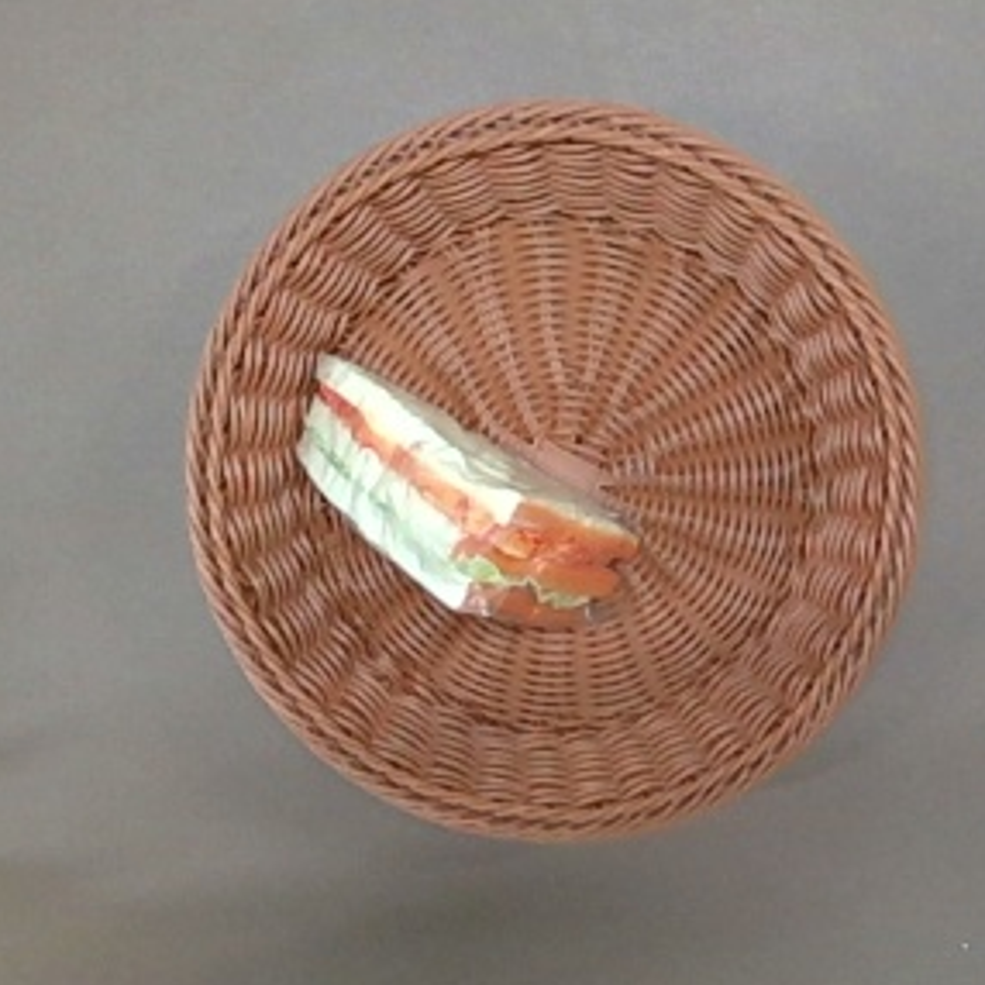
Question: Of the basket located at <721, 666> and the sandwich located at <459, 494>, which is smaller once you account for perspective?
Answer: The sandwich

Question: The sandwich located at <459, 494> remains still. In the picture, must the basket located at <721, 666> travel down or up to get to it?
Answer: Up

Question: Which horizontal direction does the sandwich located at <459, 494> take toward the basket located at <721, 666> in this image, right or left?
Answer: Right

